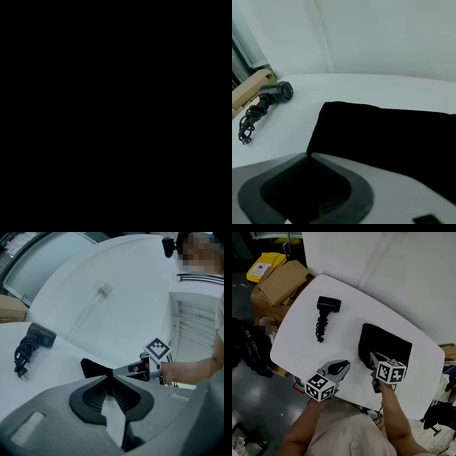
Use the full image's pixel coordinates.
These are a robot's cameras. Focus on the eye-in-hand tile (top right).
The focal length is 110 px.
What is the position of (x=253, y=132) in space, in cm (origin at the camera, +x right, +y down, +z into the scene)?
(-27.2, 7.2, 25.6)

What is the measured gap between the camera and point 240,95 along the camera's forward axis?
39.4 centimetres

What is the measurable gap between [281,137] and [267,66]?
49.44 inches

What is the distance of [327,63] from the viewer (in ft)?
1.437

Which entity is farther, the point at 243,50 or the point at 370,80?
the point at 243,50

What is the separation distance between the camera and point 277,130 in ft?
0.837

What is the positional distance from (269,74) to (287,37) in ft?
0.785

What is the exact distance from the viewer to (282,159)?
0.289 feet

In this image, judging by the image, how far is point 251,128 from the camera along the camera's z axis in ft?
0.771

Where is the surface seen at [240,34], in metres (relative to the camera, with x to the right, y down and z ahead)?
(-1.150, -0.918, 0.691)

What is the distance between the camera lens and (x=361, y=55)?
0.380m

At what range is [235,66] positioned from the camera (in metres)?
1.050

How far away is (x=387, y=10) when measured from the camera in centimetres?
25.2

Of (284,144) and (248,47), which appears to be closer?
(284,144)

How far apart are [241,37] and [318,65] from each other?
126.8cm

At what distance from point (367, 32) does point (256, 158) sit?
0.493 metres

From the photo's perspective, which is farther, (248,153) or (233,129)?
(233,129)
